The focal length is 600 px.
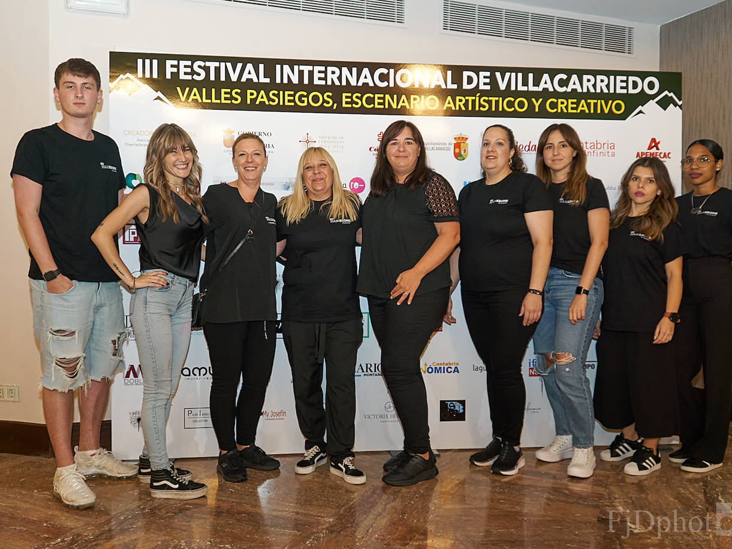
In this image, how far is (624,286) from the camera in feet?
10.1

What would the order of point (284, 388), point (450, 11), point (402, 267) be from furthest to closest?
1. point (450, 11)
2. point (284, 388)
3. point (402, 267)

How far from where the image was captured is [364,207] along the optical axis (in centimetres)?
298

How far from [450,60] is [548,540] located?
3.10 m

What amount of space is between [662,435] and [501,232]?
4.37 ft

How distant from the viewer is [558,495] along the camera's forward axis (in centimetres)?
275

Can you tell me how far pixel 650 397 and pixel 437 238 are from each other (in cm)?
138

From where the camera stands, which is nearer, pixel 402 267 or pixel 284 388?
pixel 402 267

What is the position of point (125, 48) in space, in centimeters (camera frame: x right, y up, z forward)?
(-146, 138, 363)

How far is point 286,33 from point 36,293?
2276mm

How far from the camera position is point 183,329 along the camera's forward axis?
2746 mm

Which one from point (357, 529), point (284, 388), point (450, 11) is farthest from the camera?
point (450, 11)

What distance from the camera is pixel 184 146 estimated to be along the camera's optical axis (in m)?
2.70

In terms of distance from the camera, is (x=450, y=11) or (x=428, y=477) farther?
(x=450, y=11)

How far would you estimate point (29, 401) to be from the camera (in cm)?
349

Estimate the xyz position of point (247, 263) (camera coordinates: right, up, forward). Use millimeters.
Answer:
(-561, 53, 2843)

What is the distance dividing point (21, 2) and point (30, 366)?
6.90 feet

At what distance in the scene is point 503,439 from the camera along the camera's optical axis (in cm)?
307

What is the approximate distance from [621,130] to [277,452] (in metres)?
2.72

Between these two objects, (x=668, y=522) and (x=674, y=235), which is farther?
(x=674, y=235)

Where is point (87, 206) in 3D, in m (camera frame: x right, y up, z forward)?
(-1.26, 0.31, 2.69)

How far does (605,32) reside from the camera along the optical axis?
14.7 feet

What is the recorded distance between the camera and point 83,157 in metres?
2.70
